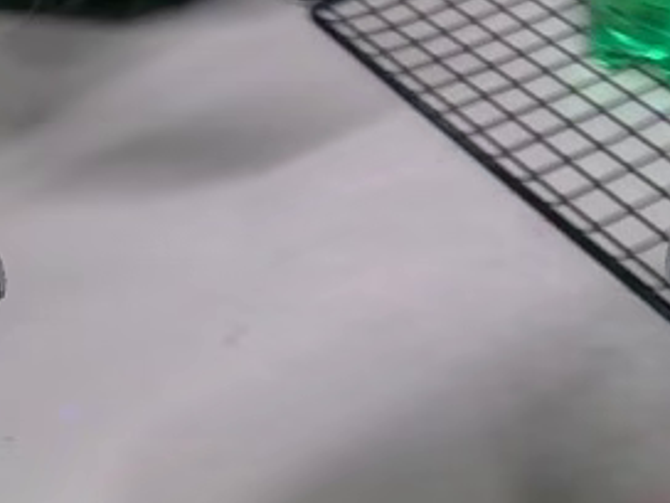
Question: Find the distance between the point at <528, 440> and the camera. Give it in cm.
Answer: 22.3 cm

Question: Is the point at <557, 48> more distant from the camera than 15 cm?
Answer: yes

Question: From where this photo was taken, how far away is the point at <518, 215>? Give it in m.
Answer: 0.274 m

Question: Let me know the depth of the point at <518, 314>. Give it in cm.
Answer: 25.0 cm

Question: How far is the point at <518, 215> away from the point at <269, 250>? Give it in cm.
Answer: 6.9 cm

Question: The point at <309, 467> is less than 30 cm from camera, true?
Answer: yes

